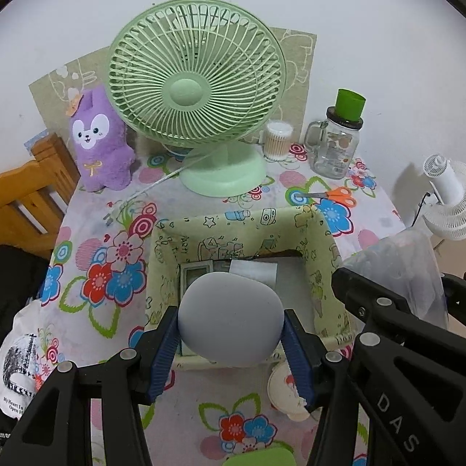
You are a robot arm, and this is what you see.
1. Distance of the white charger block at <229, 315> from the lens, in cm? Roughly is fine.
10cm
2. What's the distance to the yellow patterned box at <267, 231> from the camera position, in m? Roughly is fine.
0.26m
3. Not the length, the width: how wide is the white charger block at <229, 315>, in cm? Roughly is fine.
5cm
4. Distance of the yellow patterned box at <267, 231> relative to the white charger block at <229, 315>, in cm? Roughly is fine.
18cm
